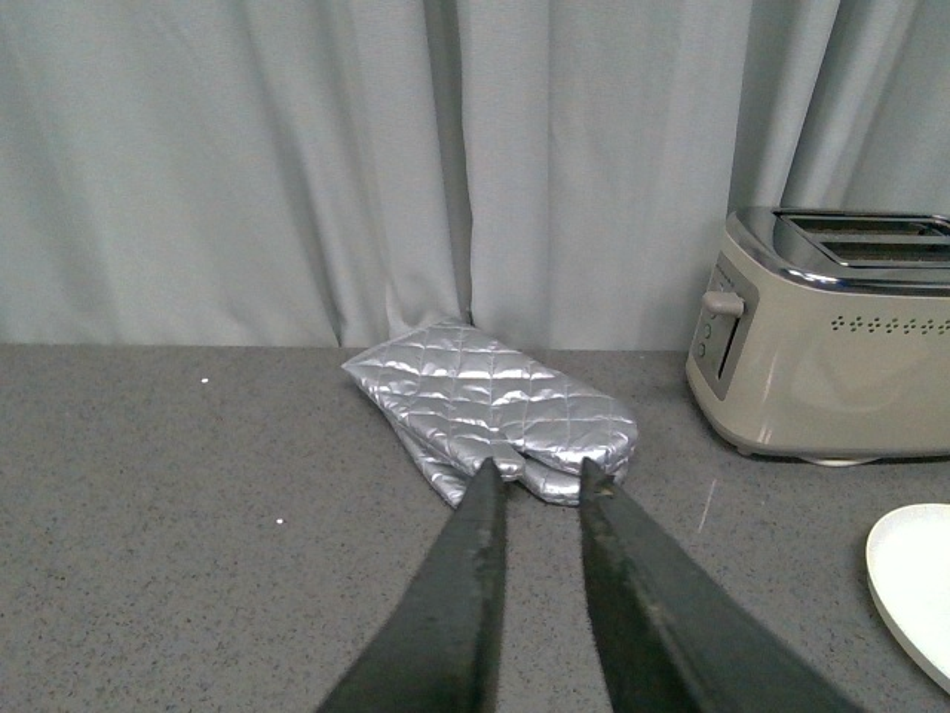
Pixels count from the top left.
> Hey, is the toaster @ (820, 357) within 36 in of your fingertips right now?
yes
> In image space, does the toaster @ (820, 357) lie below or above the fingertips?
above
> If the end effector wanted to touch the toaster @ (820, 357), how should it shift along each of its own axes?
right 10.3 in; down 6.2 in; forward 12.7 in
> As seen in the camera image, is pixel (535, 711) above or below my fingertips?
below
